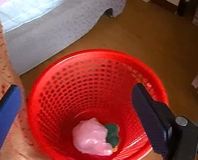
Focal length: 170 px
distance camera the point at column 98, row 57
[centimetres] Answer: ~30.5 cm
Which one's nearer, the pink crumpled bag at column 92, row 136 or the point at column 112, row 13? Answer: The pink crumpled bag at column 92, row 136
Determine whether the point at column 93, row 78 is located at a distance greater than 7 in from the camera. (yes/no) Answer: Yes
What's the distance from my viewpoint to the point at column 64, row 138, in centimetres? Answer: ~35.8 cm
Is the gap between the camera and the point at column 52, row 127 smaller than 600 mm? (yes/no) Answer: Yes
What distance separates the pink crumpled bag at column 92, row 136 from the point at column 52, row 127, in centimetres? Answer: ~7.3 cm
